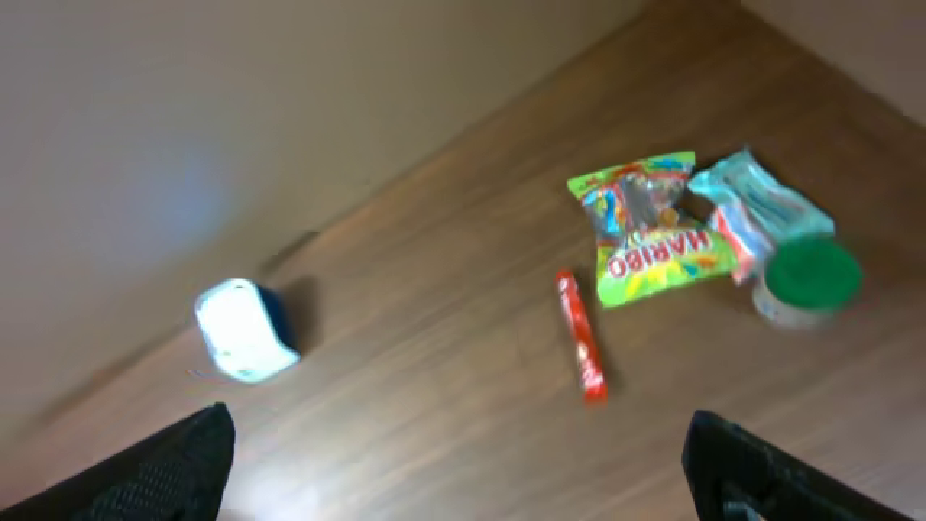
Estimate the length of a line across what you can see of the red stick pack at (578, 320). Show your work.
Real size: about 14.9 cm
Edges: (566, 270), (598, 400)
Size in pixels = sqrt((598 - 566)^2 + (400 - 270)^2) = 134 px
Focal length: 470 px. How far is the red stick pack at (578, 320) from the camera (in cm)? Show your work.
Distance = focal length * real size / size in pixels = 470 * 14.9 / 134 = 52.3 cm
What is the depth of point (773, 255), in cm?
46.0
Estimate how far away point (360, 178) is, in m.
0.686
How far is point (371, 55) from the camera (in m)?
0.539
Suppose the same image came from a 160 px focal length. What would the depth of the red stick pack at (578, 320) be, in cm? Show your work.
Distance = focal length * real size / size in pixels = 160 * 14.9 / 134 = 17.8 cm
